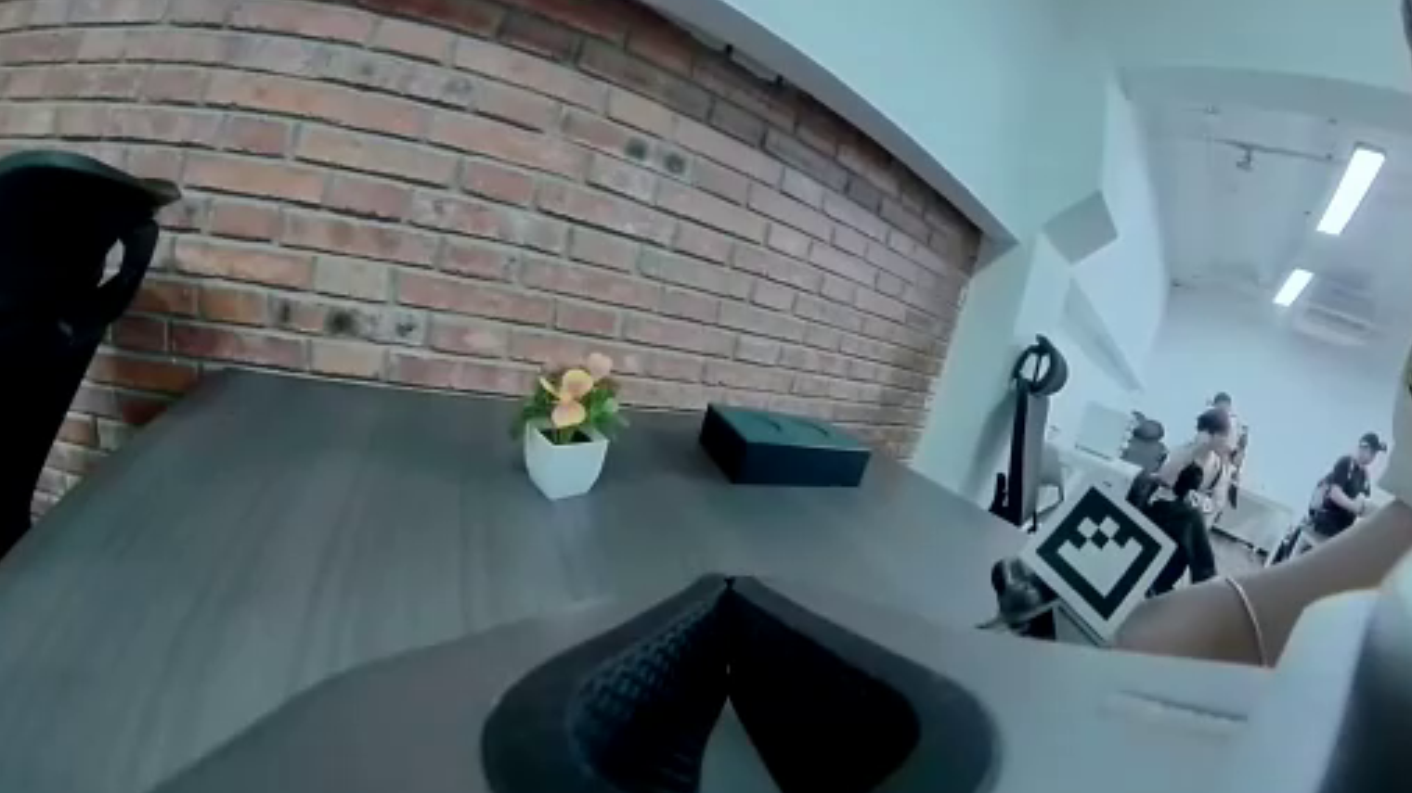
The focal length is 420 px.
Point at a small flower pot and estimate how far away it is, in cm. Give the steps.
Pixel: (566, 471)
Opposite edges: (526, 460), (600, 472)
Size in the image = sqrt((600 - 526)**2 + (472 - 460)**2) = 75 px
Actual size ~ 7.8 cm
Distance = focal length * actual size / size in the image = 420 * 7.8 / 75 = 43.7 cm
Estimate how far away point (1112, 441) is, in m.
1.846
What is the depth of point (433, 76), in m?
0.435
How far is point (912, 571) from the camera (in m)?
0.455
